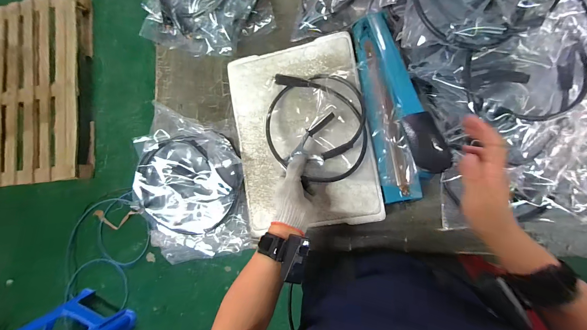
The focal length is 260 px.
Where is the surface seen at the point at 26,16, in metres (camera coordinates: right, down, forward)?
(-1.953, -1.085, 1.872)

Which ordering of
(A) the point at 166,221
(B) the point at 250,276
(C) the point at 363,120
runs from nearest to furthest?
(B) the point at 250,276
(C) the point at 363,120
(A) the point at 166,221

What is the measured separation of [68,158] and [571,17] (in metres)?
2.308

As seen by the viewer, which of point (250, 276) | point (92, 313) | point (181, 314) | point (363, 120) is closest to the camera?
point (250, 276)

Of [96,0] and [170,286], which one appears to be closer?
[170,286]

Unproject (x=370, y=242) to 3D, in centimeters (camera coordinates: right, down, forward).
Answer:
(17.6, 17.6, 58.0)

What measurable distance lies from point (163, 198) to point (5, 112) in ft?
7.175

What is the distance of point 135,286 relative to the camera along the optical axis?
1.623 metres

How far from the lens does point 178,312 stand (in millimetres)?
1571

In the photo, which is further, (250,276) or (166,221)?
(166,221)

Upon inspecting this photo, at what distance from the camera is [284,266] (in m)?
0.392

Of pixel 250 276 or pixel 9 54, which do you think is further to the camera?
pixel 9 54

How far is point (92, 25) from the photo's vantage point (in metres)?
1.805

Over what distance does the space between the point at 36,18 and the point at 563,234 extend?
2937 millimetres

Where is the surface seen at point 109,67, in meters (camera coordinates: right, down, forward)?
(-1.296, -0.683, 1.795)

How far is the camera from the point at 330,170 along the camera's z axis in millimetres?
536

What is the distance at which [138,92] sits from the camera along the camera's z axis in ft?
6.032

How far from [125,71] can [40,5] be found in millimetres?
726

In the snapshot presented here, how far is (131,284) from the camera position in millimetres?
1613

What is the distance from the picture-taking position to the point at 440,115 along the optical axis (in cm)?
46.6

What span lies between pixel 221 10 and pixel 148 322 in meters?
1.832

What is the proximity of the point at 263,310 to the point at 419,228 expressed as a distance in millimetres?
369

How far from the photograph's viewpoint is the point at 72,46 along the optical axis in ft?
5.704
